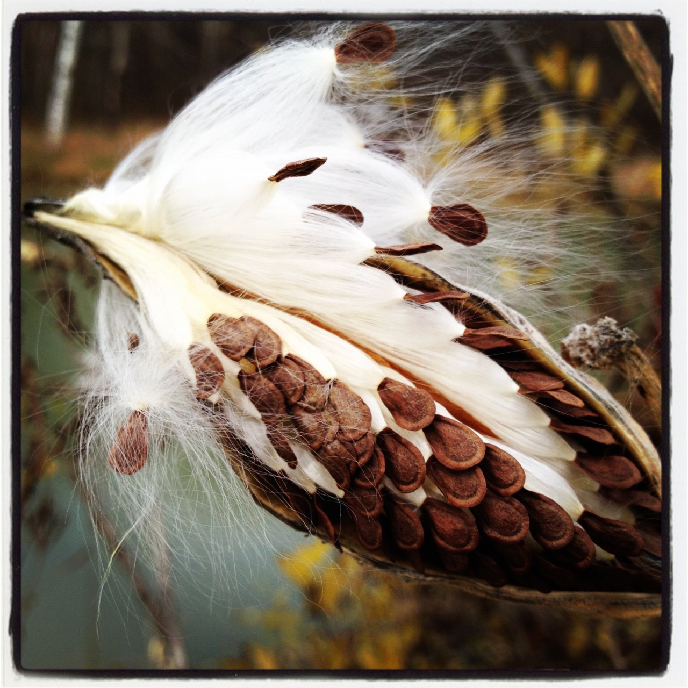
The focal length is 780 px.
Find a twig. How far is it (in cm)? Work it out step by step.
Location: (639, 61)
Opposite edges: (619, 21), (661, 118)
Size in the image = √((661 − 619)² + (118 − 21)²) = 106 px
Actual size ≈ 1.3 cm
Depth = focal length × actual size / size in the image = 780 × 1.3 / 106 = 9.6 cm
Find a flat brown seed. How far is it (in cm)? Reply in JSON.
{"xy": [609, 471], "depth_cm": 9.1}
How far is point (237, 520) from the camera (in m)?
0.10
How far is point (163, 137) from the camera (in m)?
0.10
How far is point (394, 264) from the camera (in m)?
0.09
